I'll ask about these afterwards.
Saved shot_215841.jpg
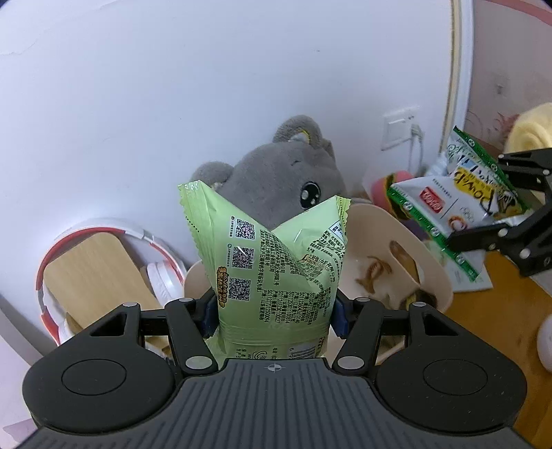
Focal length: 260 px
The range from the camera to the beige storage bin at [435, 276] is 28 centimeters.
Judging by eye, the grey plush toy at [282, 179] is 33 centimeters from the camera.
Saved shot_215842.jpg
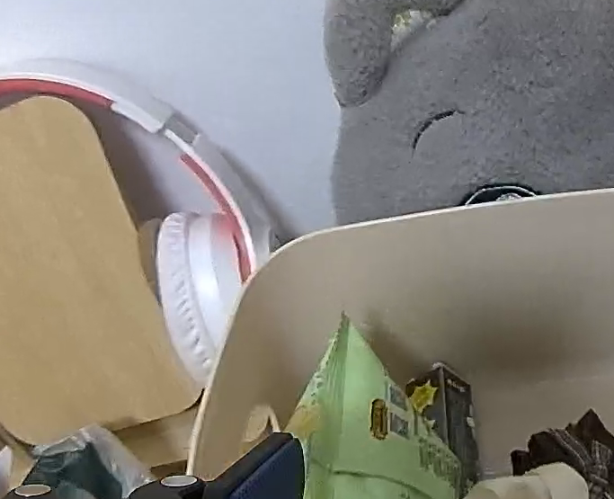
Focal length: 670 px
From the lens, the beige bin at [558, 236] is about 27 centimeters away.
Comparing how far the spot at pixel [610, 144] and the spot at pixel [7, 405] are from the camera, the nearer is the spot at pixel [610, 144].
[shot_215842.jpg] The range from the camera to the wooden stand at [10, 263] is 31 centimeters.
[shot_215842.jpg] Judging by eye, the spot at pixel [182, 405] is 35 centimeters from the camera.
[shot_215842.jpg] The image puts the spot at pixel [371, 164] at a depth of 27 centimeters.
